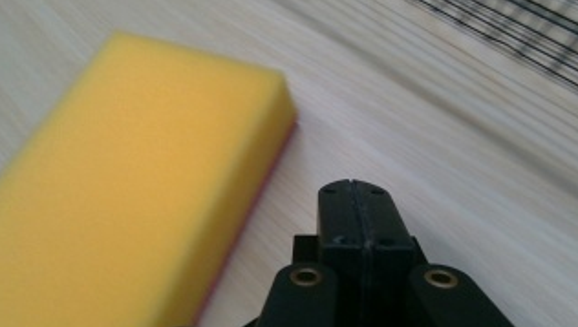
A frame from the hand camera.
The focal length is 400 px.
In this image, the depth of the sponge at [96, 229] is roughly 119 mm.
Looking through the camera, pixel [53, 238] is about 119 mm away.
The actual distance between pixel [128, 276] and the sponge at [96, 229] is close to 19 mm.
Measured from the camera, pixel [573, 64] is 147 mm away.
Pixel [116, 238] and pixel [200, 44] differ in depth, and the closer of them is pixel [116, 238].
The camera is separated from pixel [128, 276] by 110 mm.
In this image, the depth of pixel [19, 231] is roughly 122 mm.
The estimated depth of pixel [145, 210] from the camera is 119 mm.
